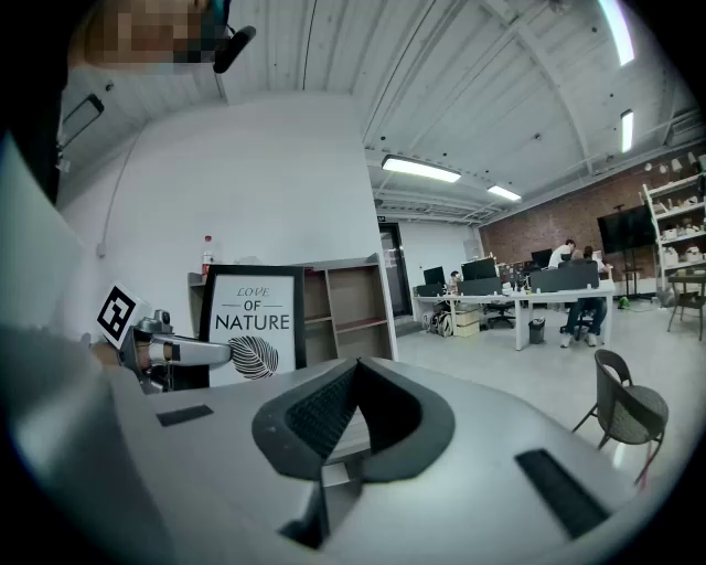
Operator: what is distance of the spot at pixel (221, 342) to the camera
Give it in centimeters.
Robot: 17.9 cm
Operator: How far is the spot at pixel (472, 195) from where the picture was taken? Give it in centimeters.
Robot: 319.4 cm
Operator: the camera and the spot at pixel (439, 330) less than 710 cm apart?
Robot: yes
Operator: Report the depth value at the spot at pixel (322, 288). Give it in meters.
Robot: 0.836 m
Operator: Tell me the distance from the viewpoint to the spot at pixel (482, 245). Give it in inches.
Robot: 177.3 in
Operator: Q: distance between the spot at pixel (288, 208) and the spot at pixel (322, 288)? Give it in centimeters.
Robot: 47.9 cm
